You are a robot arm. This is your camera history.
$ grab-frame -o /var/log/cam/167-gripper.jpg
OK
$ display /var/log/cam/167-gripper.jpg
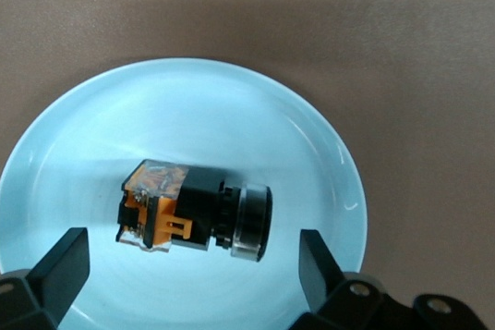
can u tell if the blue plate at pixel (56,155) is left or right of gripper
Left
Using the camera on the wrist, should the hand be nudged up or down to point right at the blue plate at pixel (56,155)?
Up
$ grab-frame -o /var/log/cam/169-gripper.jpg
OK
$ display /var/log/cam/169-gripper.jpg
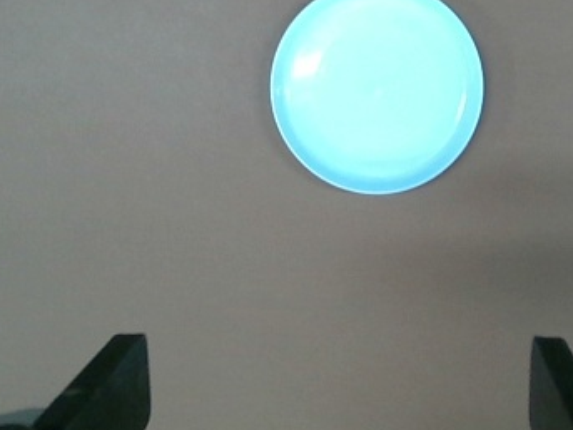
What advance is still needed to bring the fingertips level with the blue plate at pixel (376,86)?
Around 41.9 centimeters
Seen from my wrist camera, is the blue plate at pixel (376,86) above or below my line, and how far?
6.3 centimeters up
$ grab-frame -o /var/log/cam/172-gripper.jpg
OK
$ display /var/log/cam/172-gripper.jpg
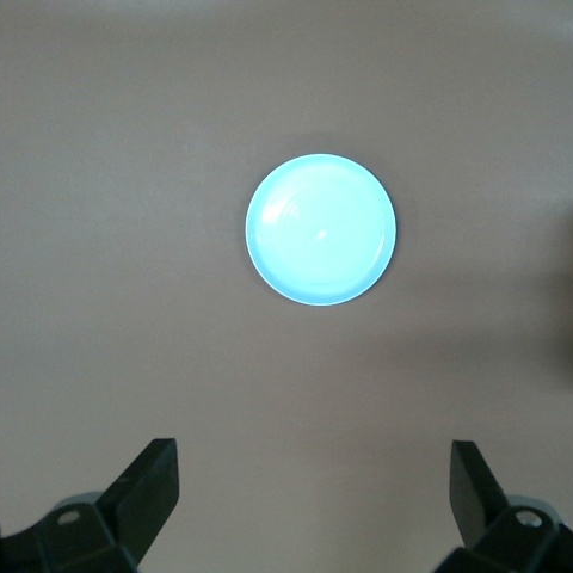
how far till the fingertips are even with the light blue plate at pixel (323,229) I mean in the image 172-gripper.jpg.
Around 42.9 centimeters
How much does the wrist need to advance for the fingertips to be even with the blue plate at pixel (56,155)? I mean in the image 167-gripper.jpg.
Around 1.5 centimeters
